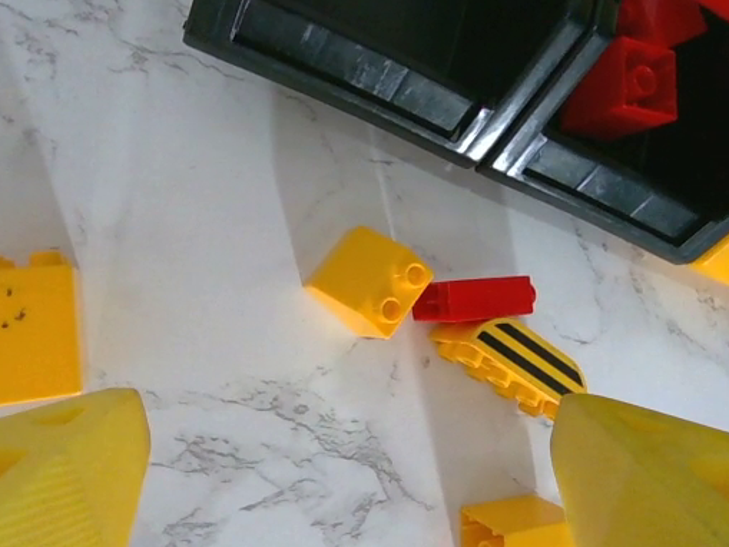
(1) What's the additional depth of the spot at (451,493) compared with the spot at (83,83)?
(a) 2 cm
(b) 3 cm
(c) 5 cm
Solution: c
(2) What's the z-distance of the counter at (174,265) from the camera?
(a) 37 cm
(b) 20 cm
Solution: b
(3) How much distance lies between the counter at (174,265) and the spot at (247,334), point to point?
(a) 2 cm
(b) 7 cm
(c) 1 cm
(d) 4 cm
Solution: d
